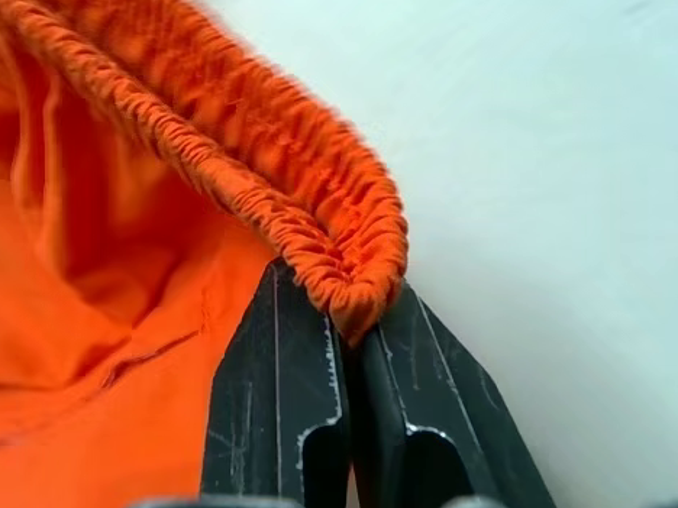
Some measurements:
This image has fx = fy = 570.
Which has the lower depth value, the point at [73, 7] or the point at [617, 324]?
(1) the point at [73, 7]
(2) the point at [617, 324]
1
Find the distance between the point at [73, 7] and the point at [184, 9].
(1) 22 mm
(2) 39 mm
1
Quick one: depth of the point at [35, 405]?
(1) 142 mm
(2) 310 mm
1
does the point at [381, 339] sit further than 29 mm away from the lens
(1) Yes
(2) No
1
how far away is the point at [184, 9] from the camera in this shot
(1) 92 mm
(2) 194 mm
1
